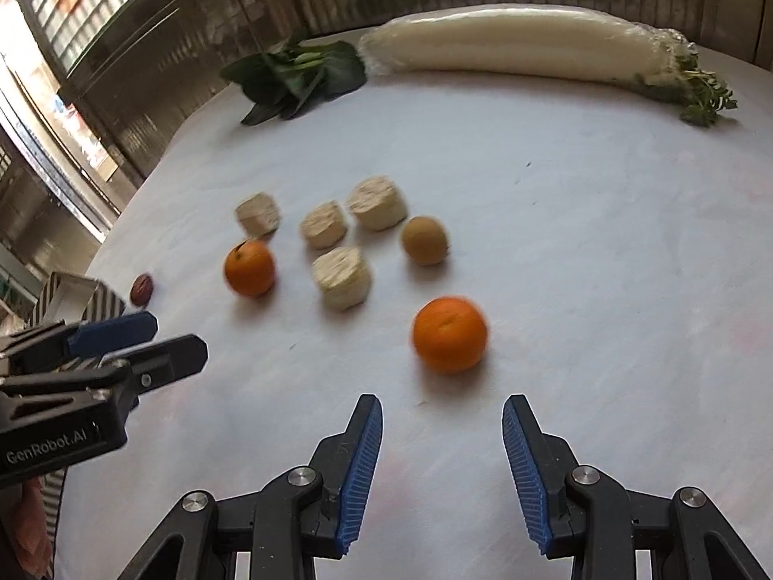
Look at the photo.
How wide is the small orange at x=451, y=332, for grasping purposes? 0.030 m
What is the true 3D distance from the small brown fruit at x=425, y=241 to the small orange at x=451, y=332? 0.055 m
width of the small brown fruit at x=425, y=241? 0.023 m
